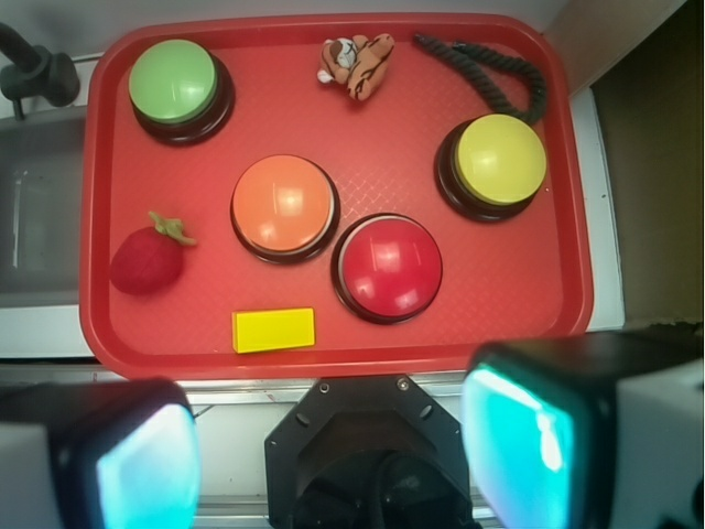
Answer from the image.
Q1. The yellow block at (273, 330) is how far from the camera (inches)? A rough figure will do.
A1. 11 inches.

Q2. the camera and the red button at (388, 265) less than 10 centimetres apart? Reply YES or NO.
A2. NO.

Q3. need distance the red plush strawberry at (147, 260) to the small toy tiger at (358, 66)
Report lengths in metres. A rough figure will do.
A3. 0.22 metres.

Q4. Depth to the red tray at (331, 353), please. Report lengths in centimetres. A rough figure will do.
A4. 29 centimetres.

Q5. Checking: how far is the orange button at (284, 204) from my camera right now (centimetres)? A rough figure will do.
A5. 26 centimetres.

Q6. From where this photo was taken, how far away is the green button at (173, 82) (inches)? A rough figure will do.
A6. 11 inches.

